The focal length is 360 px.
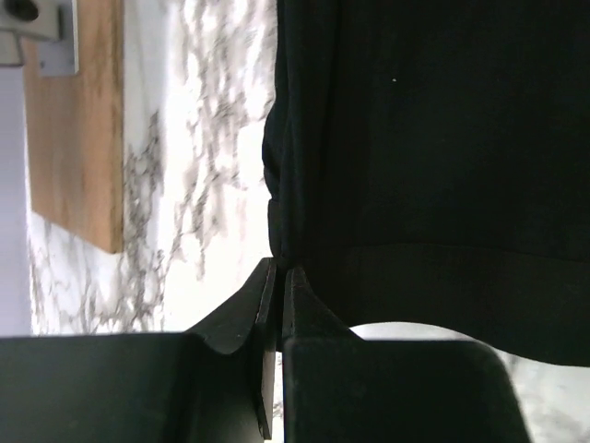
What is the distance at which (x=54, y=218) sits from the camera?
17.38 inches

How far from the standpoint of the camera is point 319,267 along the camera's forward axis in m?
0.18

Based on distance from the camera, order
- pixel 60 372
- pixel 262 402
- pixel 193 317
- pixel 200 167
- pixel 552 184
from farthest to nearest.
pixel 193 317
pixel 200 167
pixel 552 184
pixel 262 402
pixel 60 372

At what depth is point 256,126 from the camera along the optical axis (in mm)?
239

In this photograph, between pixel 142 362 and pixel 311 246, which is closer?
pixel 142 362

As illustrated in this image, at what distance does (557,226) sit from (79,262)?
1.584 feet

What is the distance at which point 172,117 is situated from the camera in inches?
11.55

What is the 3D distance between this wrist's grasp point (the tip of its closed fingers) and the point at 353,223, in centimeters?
4.9

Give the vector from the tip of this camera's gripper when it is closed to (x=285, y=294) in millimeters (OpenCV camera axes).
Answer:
(3, 1, -46)

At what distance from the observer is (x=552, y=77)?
13.4cm

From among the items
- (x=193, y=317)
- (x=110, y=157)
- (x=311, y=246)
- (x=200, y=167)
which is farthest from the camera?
(x=110, y=157)

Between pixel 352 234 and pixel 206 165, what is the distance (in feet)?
0.48

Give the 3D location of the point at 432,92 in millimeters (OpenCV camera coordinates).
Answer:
(59, -58, 157)

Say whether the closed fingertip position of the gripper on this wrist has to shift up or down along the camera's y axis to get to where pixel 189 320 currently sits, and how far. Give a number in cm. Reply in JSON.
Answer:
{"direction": "down", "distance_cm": 6.4}

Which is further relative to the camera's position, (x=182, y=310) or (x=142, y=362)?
(x=182, y=310)

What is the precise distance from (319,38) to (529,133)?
9.9cm

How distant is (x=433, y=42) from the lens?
6.05 inches

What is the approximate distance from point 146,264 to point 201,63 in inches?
7.59

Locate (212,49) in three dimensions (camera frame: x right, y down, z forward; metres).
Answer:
(-0.061, -0.126, 0.256)

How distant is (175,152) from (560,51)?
0.26 metres

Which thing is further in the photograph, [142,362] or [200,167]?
[200,167]

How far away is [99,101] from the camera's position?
0.34m

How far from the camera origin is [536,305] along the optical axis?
0.15 meters

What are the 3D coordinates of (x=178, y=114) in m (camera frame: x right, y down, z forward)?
(-0.096, -0.089, 0.289)

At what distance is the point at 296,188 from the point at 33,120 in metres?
0.45

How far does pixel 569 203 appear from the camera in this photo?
137mm

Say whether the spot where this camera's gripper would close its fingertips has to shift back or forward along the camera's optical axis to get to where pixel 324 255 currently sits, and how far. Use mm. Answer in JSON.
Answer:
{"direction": "forward", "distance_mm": 30}
